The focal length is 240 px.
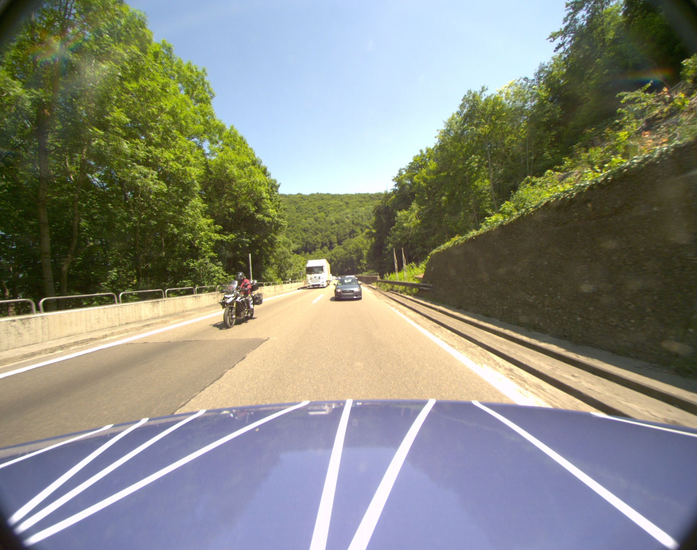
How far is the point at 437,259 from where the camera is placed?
11.9 metres

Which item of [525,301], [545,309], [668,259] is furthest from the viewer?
[525,301]

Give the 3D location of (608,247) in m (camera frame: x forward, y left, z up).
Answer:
(4.03, -4.25, 0.50)

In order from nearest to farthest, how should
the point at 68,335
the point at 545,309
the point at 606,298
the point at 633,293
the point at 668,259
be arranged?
the point at 668,259
the point at 633,293
the point at 606,298
the point at 545,309
the point at 68,335

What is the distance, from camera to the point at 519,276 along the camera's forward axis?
233 inches

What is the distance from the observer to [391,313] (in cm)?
1033

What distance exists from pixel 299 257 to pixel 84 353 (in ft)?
216

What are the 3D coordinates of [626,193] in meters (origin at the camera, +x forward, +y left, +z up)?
(4.01, -4.53, 1.38)

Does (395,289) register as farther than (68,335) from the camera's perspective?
Yes

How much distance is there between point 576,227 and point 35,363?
11.7m

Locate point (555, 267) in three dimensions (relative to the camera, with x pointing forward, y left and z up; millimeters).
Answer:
(4978, -4178, 202)

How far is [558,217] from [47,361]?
11.8 metres

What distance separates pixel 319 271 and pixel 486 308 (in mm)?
29214

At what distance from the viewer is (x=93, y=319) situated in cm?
737

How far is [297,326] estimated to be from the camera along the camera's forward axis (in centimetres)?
825

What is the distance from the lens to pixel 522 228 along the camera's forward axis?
6.32m

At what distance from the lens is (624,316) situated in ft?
11.7

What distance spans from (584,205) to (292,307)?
1184cm

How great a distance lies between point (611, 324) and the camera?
12.0 feet

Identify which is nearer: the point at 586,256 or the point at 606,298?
the point at 606,298

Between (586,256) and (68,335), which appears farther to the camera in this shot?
(68,335)

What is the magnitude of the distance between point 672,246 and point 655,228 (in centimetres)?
39

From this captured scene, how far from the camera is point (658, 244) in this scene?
339 centimetres
